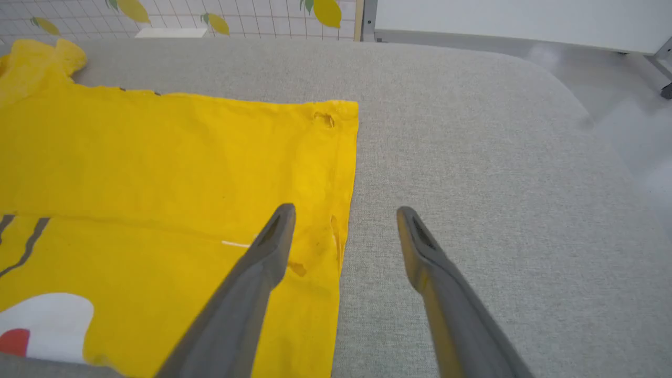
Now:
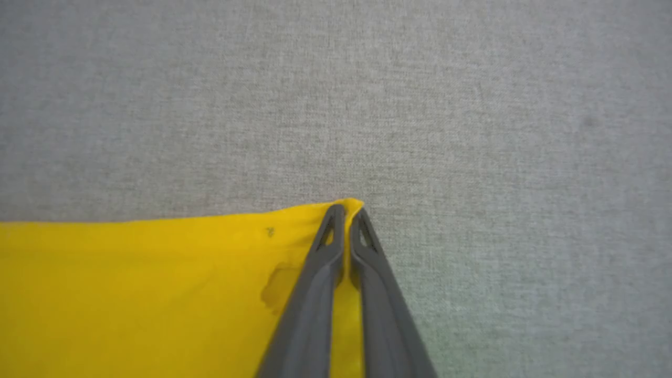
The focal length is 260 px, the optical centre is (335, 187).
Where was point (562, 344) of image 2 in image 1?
[444, 200]
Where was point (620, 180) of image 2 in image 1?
[469, 142]
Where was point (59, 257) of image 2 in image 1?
[207, 158]
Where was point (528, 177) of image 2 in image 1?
[423, 139]
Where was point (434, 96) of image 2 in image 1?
[380, 111]
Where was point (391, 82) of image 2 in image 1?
[361, 106]
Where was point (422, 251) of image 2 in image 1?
[375, 162]
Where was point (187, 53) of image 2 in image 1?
[268, 93]
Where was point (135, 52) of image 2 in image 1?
[244, 91]
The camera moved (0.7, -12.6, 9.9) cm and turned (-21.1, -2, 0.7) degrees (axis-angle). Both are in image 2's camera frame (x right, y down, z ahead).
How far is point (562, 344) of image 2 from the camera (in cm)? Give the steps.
Match in image 1: (444, 200)
Lens distortion: too large to triangulate
Depth ≈ 9.5 cm
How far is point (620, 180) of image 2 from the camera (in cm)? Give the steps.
Match in image 1: (469, 142)
Lens distortion: too large to triangulate
Depth ≈ 11.0 cm
